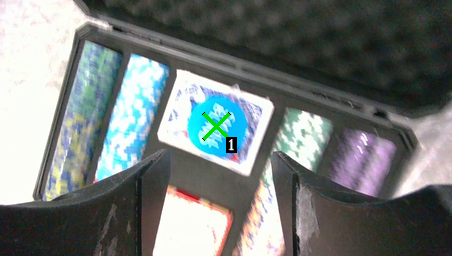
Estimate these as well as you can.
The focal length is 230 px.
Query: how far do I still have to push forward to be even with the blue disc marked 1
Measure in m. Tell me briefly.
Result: Something like 0.040 meters.
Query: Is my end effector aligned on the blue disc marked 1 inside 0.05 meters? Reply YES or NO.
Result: YES.
